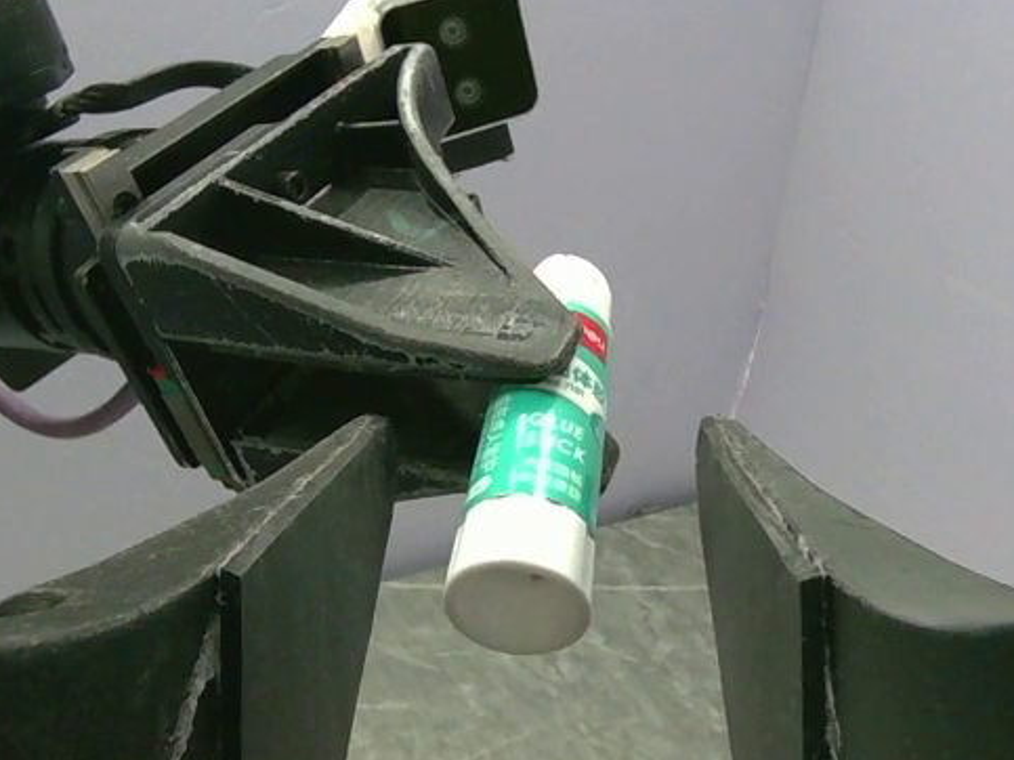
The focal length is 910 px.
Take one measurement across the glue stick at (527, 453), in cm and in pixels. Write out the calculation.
Physical span ≈ 1.8 cm
Opposite edges: (479, 450), (600, 459)
Span in pixels = √((600 - 479)² + (459 - 450)²) = 121 px
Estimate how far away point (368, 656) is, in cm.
69.3
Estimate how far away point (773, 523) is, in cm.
9.6
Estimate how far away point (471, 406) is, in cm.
17.0
